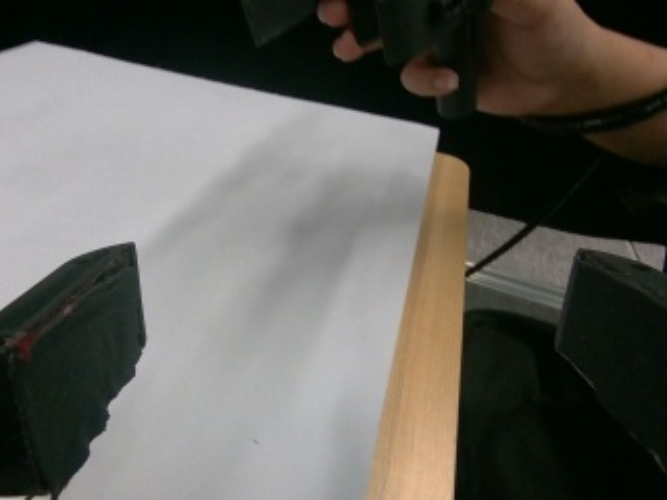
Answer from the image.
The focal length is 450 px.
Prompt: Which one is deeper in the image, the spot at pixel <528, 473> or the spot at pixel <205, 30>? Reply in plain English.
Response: Depth comparison of the spot at pixel <205, 30> and the spot at pixel <528, 473>: the farther is the spot at pixel <205, 30>.

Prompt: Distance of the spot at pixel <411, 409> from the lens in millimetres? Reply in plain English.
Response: The spot at pixel <411, 409> sits 238 mm from the camera.

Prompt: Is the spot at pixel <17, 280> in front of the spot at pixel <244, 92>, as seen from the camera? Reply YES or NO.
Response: YES

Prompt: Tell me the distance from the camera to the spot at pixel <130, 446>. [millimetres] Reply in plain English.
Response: The distance from the camera to the spot at pixel <130, 446> is 179 mm.

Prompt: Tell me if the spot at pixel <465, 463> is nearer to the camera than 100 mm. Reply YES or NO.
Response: NO

